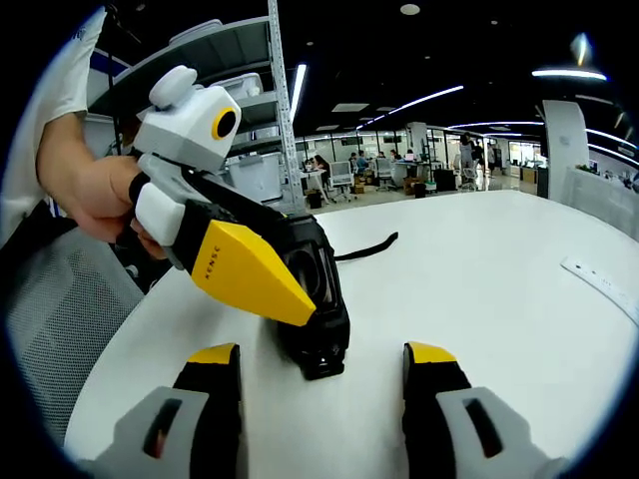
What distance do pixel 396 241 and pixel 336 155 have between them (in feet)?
19.045

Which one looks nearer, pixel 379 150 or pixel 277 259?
pixel 277 259

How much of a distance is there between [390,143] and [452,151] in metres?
1.841

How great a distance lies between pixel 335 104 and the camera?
14.344 ft

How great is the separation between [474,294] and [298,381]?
0.164 metres

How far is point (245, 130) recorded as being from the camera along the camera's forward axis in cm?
122.8

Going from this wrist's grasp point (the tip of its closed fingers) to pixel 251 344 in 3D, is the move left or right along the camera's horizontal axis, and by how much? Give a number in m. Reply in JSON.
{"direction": "left", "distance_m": 0.061}

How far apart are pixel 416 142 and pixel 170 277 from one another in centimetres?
614.3

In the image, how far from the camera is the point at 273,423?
8.3cm

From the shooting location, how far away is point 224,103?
0.116m

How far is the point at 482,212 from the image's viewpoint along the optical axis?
0.372m

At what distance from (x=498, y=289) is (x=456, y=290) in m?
0.048

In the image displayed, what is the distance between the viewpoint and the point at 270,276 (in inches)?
2.80

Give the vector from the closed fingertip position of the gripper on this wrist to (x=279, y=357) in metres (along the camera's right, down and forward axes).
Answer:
(-0.036, 0.017, 0.007)

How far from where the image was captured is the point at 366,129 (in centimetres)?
528.7

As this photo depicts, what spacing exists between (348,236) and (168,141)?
29.0 centimetres

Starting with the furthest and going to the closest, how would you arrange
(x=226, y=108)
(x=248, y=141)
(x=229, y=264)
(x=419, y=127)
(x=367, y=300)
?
(x=419, y=127) → (x=248, y=141) → (x=367, y=300) → (x=226, y=108) → (x=229, y=264)

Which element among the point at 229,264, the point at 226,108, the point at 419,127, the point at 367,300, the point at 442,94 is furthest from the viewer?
the point at 419,127

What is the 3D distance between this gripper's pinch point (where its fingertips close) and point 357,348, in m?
0.023

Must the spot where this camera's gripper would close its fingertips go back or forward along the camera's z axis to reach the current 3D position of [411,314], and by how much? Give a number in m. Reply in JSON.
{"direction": "forward", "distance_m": 0.027}

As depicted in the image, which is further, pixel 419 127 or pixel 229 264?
pixel 419 127

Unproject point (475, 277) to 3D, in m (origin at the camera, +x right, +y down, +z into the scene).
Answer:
(0.157, 0.033, 0.176)

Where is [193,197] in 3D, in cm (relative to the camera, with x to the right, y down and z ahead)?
(-6.0, -2.2, 8.2)

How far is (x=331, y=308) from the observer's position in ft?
0.396

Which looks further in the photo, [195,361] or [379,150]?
[379,150]

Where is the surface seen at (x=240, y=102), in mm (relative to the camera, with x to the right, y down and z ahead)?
(-373, -644, 730)

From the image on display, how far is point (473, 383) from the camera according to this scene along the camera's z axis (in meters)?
0.080
